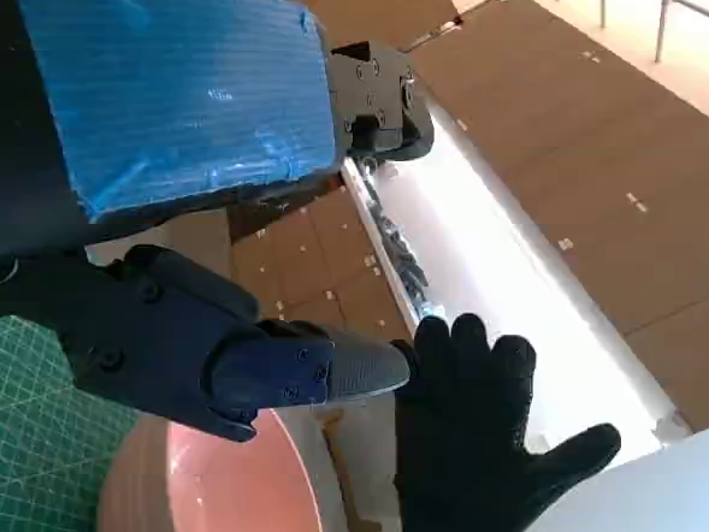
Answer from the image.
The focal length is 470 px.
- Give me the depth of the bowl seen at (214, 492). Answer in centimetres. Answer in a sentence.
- The bowl seen at (214, 492) lies at roughly 33.3 cm from the camera.
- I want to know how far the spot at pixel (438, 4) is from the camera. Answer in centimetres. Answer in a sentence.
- The spot at pixel (438, 4) lies at roughly 351.2 cm from the camera.
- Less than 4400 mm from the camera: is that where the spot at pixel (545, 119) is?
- yes
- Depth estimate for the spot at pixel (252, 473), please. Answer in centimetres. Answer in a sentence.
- The spot at pixel (252, 473) has a depth from the camera of 34.4 cm.
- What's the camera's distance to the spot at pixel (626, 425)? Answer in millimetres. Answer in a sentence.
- In this image, the depth of the spot at pixel (626, 425) is roughly 1825 mm.
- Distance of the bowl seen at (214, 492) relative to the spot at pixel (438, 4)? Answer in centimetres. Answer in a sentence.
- The distance of the spot at pixel (438, 4) from the bowl seen at (214, 492) is about 388.9 cm.
